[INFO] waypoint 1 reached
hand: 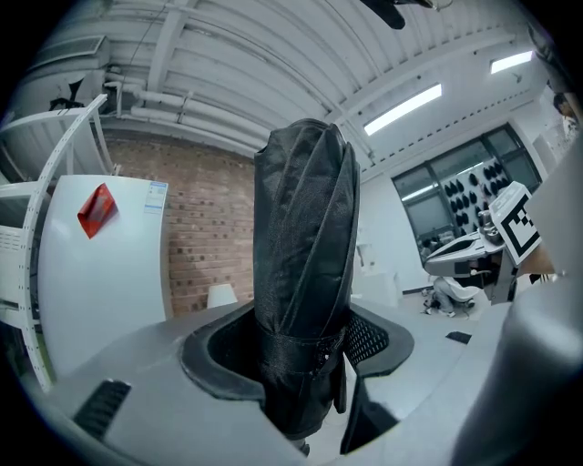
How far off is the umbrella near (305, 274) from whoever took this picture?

about 7.5 cm

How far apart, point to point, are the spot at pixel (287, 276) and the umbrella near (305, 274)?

about 1.0 cm

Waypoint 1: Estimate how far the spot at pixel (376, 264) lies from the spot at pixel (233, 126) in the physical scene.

about 299.2 cm

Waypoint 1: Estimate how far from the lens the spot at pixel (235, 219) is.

about 120.1 cm

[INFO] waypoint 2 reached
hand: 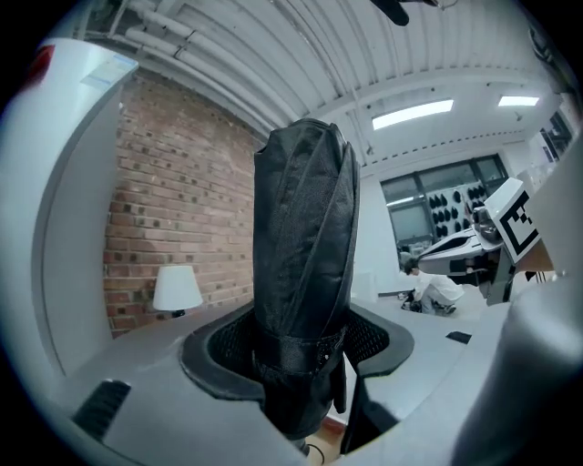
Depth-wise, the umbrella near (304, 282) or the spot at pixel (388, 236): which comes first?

the umbrella near (304, 282)

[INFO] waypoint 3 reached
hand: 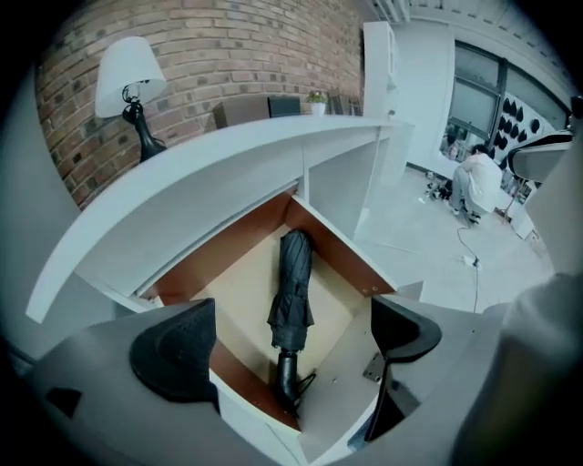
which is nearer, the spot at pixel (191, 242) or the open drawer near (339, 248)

the spot at pixel (191, 242)

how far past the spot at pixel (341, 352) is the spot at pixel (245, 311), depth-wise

about 4.5 cm

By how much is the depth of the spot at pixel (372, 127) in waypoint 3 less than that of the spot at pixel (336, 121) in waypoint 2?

121.3 cm

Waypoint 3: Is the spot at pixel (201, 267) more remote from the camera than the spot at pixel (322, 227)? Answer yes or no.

no

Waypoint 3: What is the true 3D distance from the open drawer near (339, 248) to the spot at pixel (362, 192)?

about 56.2 cm

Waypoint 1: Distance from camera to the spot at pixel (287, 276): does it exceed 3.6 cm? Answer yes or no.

yes

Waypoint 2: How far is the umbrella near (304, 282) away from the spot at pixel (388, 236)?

about 305.2 cm

